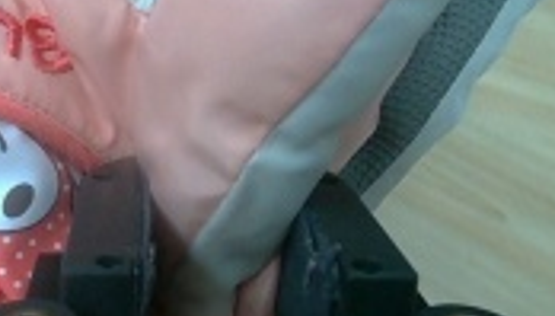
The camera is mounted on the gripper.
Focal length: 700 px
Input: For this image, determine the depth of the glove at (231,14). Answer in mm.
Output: 81 mm.
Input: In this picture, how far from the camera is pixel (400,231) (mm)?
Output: 315 mm.
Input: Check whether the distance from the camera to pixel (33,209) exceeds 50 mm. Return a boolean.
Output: True
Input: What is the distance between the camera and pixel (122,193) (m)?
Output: 0.084 m.
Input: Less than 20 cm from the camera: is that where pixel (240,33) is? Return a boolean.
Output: True
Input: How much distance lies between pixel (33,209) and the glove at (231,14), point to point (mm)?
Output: 36 mm.
